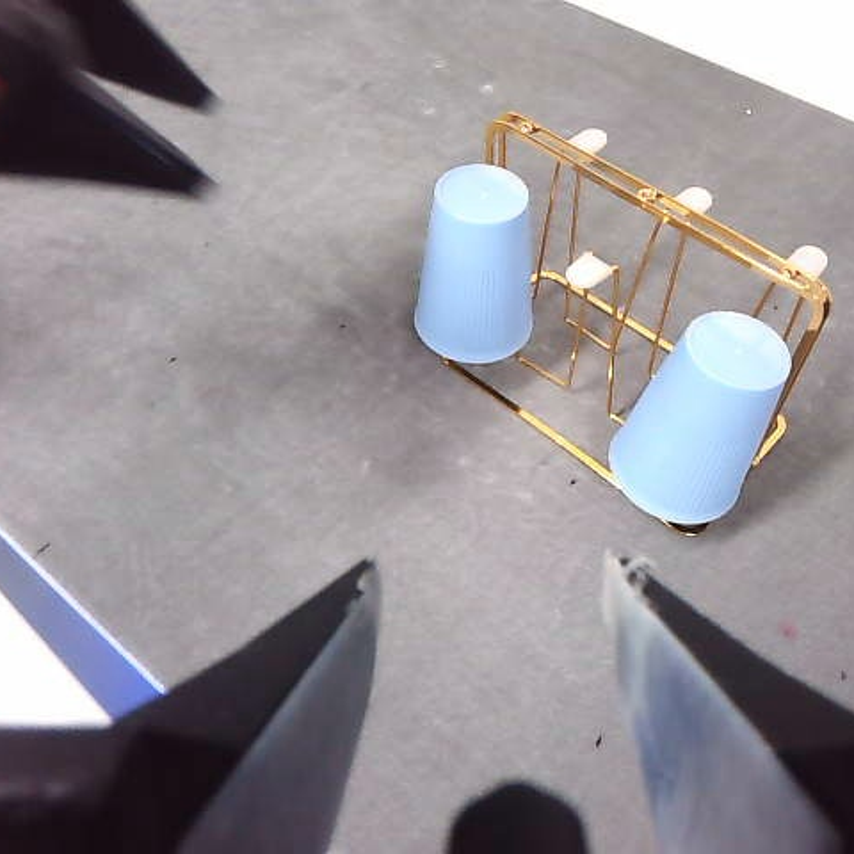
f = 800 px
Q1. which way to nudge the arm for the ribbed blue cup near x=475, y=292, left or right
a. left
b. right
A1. a

